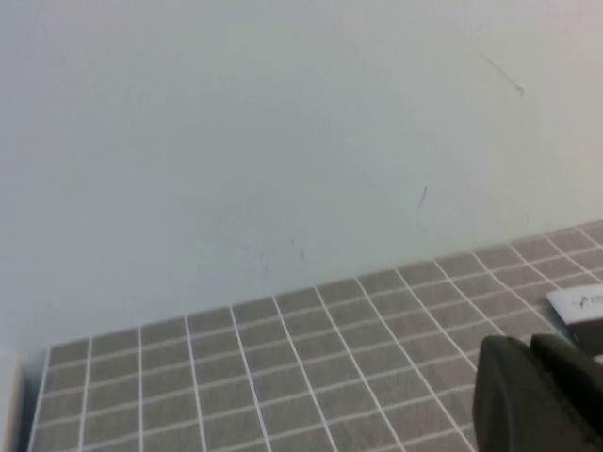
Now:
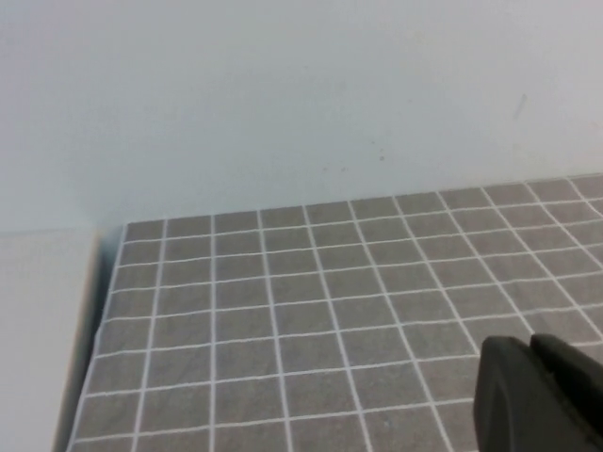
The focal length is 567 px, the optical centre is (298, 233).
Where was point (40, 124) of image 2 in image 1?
out of view
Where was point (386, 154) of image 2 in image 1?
[303, 248]
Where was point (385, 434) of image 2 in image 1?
out of view
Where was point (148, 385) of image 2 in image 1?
out of view
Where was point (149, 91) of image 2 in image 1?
[62, 218]
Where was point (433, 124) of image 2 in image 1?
[342, 216]
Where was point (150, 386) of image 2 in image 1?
out of view
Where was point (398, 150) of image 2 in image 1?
[313, 243]
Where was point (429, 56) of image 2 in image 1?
[328, 158]
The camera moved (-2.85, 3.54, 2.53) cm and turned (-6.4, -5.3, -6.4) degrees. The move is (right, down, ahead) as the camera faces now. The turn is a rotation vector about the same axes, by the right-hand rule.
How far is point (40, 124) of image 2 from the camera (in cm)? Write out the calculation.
In image 1: out of view, so can't triangulate
Depth by eye ≈ 54.0 cm
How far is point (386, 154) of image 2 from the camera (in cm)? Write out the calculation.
In image 1: (303, 248)
Lens distortion: small
Corrected for the turn = (303, 248) rotated by (6.4, 5.3, 6.4) degrees = (358, 188)
Disparity in y = 188 - 154 = 34 px
Pixels from centre = 188 - 233 = -45 px
Depth = (focal length * move down - pixels from centre * move ahead) / disparity = (567 * 3.54 - (-45) * 2.53) / 34 = (2007.18 - (-113.85)) / 34 = 2121.03 / 34 = 62.4 cm
